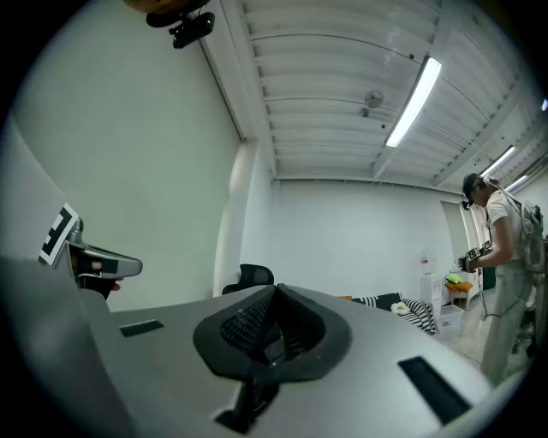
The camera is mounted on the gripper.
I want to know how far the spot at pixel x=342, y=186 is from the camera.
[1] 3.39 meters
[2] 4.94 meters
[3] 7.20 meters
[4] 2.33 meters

[4] 2.33 meters

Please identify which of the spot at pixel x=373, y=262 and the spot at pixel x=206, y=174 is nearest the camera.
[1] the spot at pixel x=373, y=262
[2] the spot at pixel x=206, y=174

[2] the spot at pixel x=206, y=174

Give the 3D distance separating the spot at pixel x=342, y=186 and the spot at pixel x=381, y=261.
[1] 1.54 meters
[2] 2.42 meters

[1] 1.54 meters

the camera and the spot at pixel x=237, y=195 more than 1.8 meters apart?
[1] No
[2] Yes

[1] No

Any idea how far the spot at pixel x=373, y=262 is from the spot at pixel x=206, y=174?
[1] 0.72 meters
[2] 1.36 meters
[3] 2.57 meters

[3] 2.57 meters

